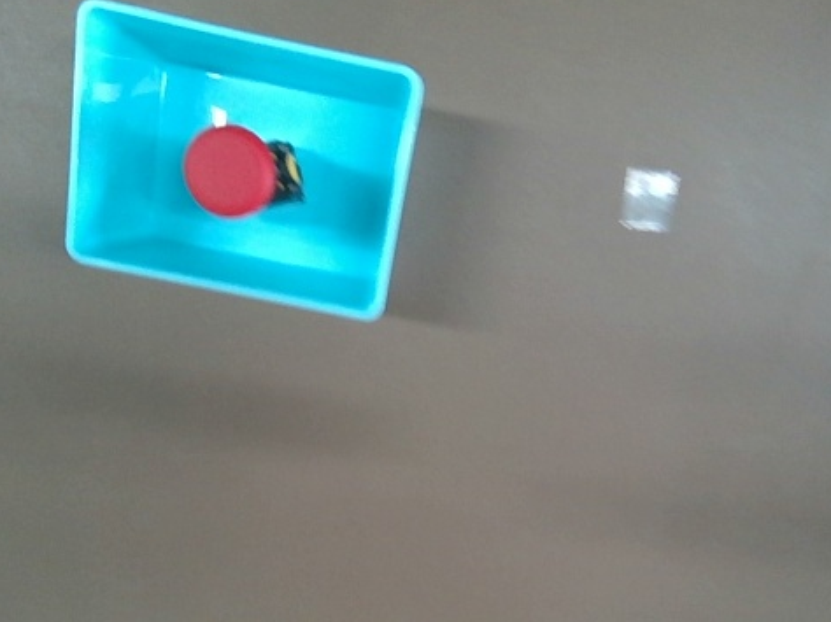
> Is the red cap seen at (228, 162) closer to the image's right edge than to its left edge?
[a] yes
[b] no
b
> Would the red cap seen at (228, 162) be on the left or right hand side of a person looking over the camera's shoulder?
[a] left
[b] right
a
